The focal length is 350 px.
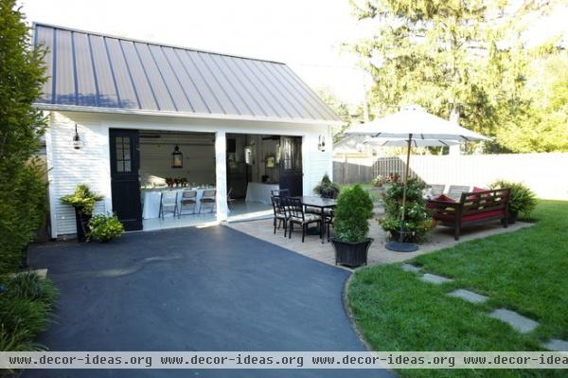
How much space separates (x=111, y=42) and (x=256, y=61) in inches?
186

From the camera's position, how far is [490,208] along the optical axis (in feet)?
26.5

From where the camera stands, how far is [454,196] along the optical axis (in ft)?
31.6

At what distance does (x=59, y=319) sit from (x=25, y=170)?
1648 millimetres

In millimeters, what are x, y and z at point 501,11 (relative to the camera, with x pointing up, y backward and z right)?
(7633, -14883, 9368)

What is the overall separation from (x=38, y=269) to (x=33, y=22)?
22.6 feet

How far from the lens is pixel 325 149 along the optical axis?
1140cm

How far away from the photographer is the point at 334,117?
10.9 meters

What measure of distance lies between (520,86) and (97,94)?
49.9 ft

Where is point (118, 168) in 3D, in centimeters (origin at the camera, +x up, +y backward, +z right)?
(49, -816, -390)

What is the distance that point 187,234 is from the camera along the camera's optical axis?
8008mm

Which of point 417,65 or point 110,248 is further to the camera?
point 417,65

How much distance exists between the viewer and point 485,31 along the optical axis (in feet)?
45.4

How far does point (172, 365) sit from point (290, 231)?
4838mm

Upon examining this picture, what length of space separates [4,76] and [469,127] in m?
18.6

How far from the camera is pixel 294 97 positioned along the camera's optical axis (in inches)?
440

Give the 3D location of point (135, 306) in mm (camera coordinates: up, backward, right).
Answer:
(-1387, -4078, -1750)

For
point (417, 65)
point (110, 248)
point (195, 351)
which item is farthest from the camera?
point (417, 65)

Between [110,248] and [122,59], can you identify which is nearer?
[110,248]

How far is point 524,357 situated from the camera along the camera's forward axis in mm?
2953

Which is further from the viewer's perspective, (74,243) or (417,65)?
(417,65)

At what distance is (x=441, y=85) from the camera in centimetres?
1550

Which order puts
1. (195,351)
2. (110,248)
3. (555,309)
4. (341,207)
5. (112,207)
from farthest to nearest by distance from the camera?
(112,207) > (110,248) > (341,207) > (555,309) > (195,351)
